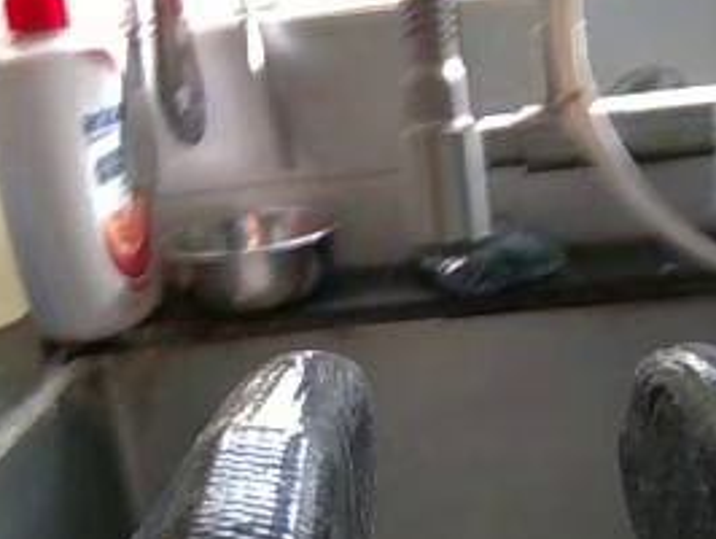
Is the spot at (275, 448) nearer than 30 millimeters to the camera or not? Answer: No
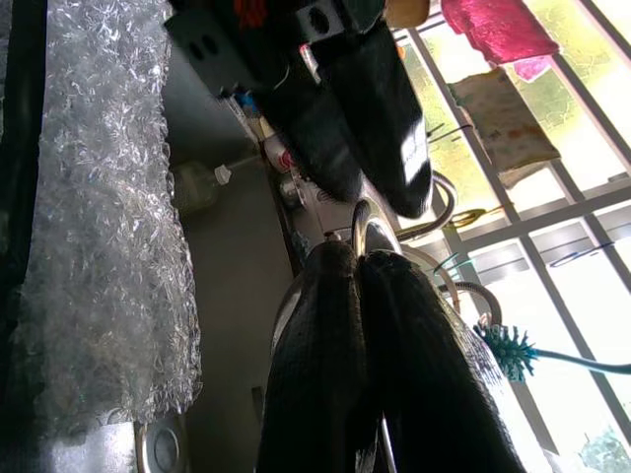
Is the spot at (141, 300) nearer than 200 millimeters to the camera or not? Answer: Yes
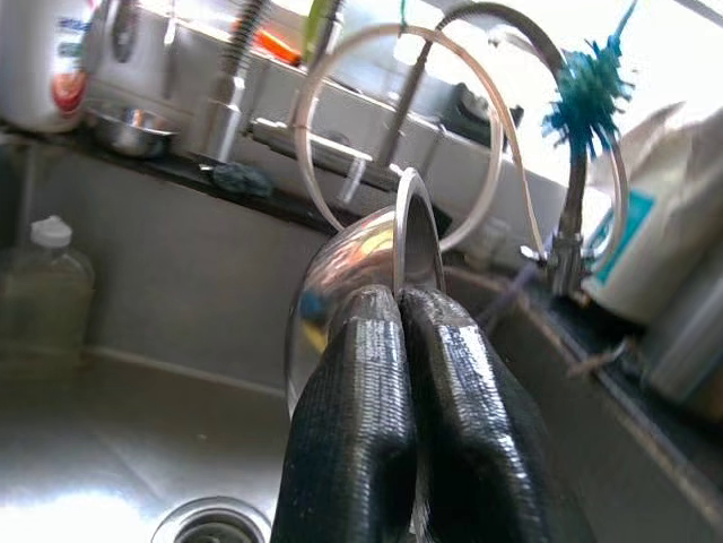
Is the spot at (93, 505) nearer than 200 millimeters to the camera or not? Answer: No
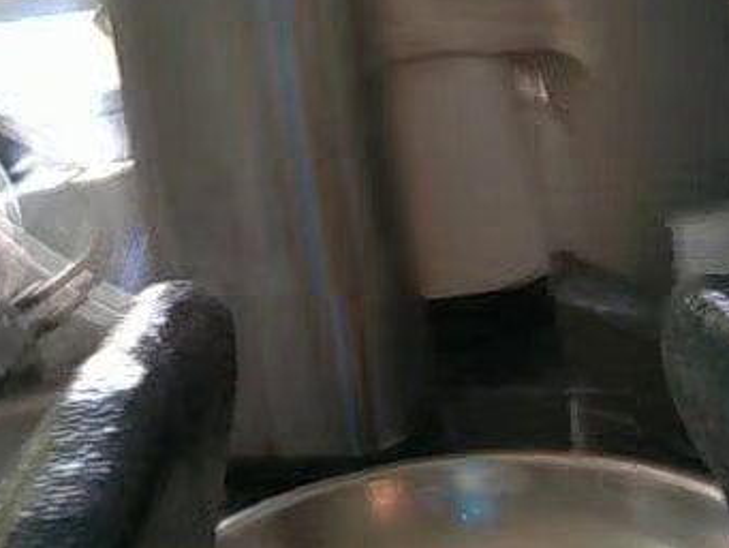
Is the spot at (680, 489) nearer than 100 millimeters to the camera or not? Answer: No
